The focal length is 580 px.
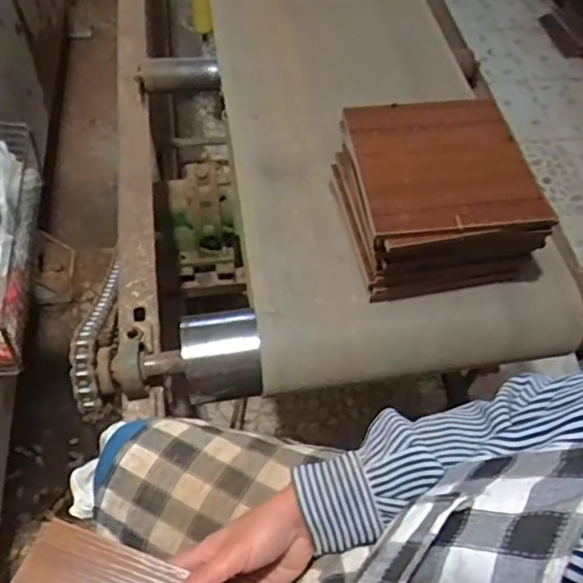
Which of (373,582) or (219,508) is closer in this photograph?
(373,582)

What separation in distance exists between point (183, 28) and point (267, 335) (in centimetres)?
217.1

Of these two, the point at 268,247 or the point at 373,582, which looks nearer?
the point at 373,582

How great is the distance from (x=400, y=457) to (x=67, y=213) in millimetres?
1524

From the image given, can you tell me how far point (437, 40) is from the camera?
994 millimetres

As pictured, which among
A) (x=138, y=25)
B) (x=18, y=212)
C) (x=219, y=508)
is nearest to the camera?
(x=219, y=508)

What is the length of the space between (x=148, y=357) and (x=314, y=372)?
0.203m

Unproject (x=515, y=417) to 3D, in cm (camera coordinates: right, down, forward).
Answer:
(17.4, 9.8, 45.1)

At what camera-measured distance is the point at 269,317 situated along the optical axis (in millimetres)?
682

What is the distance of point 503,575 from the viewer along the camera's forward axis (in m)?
0.264

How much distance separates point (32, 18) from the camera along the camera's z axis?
1623 mm

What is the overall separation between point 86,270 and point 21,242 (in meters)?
1.029

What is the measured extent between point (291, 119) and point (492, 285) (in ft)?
1.225

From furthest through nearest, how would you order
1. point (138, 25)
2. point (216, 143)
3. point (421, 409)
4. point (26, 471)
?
point (216, 143) > point (421, 409) > point (26, 471) > point (138, 25)

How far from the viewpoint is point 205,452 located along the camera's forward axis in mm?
526

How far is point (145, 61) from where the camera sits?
3.315 ft

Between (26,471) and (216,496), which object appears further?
(26,471)

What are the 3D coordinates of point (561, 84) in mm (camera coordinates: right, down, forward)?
(1147, -882, 2464)

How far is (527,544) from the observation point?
26.4 centimetres

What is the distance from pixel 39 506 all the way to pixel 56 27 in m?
1.533

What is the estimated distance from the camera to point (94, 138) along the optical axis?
6.326 feet

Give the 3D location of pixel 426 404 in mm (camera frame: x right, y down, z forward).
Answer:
(341, 285, 1458)

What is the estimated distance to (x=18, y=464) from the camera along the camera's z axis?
1259mm
